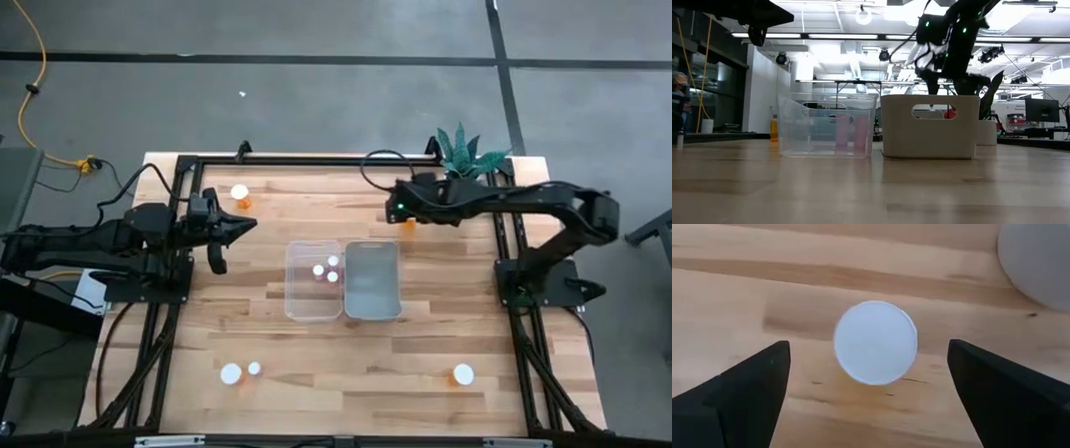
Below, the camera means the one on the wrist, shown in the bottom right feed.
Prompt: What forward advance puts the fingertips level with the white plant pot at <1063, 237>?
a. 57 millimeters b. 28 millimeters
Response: a

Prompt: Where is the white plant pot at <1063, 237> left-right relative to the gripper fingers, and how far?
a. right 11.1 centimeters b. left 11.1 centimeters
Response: a

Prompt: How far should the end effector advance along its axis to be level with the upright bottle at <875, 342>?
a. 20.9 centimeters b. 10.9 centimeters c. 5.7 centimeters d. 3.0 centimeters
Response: d

